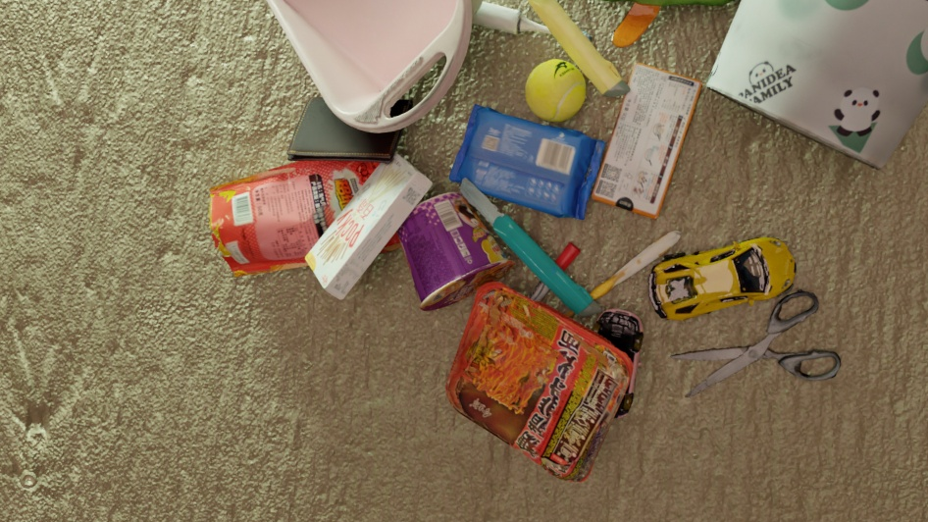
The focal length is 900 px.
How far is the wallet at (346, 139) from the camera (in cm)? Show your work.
Endpoints: (293, 135), (401, 135)
Physical size ≈ 11.9 cm
Size in pixels = 401 − 293 = 108 px
Depth = focal length × physical size ÷ size in pixels = 900 × 11.9 ÷ 108 = 99.2 cm
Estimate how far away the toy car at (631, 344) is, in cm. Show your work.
Endpoints: (604, 310), (629, 411)
Physical size ≈ 11.2 cm
Size in pixels = √((629 − 604)² + (411 − 310)²) = 104 px
Depth = focal length × physical size ÷ size in pixels = 900 × 11.2 ÷ 104 = 96.9 cm
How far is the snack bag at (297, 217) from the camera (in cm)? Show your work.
Endpoints: (211, 189), (381, 163)
Physical size ≈ 19.5 cm
Size in pixels = √((381 − 211)² + (189 − 163)²) = 172 px
Depth = focal length × physical size ÷ size in pixels = 900 × 19.5 ÷ 172 = 102.0 cm
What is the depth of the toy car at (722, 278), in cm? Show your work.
Endpoints: (649, 295), (795, 260)
Physical size ≈ 15.8 cm
Size in pixels = √((795 − 649)² + (295 − 260)²) = 150 px
Depth = focal length × physical size ÷ size in pixels = 900 × 15.8 ÷ 150 = 94.8 cm
